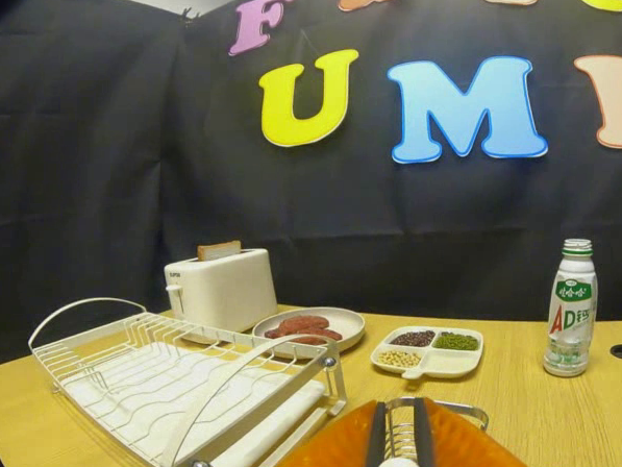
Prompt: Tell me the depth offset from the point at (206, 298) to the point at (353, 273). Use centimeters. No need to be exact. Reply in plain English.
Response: In this image, the point at (353, 273) is behind the point at (206, 298) by roughly 22 cm.

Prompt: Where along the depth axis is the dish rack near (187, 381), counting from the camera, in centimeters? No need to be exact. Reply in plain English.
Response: In this image, the depth of the dish rack near (187, 381) is roughly 39 cm.

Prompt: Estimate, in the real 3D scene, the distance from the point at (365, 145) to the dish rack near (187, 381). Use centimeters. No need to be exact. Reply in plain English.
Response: As the crow flies, the point at (365, 145) to the dish rack near (187, 381) is 64 cm.

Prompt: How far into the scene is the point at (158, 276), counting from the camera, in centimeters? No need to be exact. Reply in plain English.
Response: Relative to the camera, the point at (158, 276) sits at a depth of 108 cm.

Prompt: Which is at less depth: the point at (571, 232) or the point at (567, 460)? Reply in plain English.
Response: Looking at the point at (571, 232) and the point at (567, 460), the camera sits closer to the point at (567, 460).

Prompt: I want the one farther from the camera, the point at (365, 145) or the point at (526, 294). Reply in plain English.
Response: Checking the point at (365, 145) against the point at (526, 294), the farther from the camera turns out to be the point at (365, 145).

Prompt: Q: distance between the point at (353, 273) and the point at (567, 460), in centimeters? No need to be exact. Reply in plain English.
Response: Straight-line distance, the point at (353, 273) to the point at (567, 460): 64 cm.

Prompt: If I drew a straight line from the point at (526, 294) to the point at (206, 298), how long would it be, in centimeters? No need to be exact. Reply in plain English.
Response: The distance of the point at (526, 294) from the point at (206, 298) is about 62 cm.

